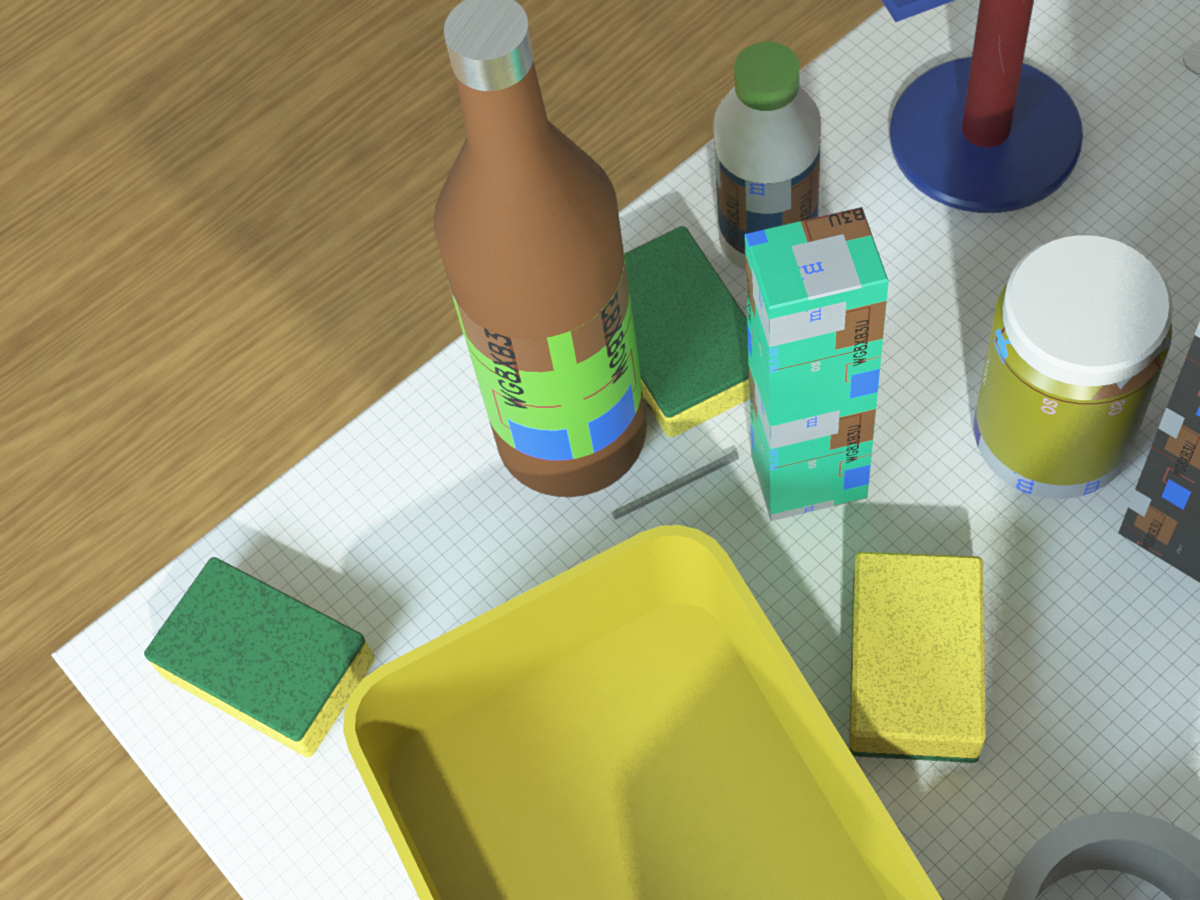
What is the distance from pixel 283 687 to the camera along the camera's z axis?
0.832 metres

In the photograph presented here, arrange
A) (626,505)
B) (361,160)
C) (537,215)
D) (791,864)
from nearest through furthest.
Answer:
(537,215)
(791,864)
(626,505)
(361,160)

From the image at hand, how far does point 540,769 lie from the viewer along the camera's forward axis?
83.2 cm

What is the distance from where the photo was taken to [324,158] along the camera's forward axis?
1.935 meters

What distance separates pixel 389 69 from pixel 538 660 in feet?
4.141

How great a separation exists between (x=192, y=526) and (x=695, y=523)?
3.160 ft

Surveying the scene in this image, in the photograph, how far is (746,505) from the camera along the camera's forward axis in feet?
2.912

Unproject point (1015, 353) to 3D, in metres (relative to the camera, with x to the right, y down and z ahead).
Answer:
(0.179, -0.042, 0.793)

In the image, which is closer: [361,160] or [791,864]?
[791,864]

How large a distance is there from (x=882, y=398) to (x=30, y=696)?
1.044 m

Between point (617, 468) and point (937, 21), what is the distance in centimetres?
32.8

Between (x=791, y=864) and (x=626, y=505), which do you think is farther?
(x=626, y=505)

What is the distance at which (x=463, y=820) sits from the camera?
0.824m

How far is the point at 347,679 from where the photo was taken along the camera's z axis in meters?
0.844

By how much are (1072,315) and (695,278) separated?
8.17 inches

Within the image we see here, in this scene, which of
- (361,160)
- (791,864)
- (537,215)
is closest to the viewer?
(537,215)

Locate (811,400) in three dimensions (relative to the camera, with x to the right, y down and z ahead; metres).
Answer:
(0.090, -0.021, 0.784)

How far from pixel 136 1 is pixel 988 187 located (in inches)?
54.02

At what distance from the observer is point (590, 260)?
736 millimetres

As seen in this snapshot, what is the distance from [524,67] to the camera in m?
0.656

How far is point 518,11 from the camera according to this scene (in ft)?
2.138

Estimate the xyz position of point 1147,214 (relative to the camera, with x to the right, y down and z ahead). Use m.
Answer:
(0.282, -0.121, 0.945)
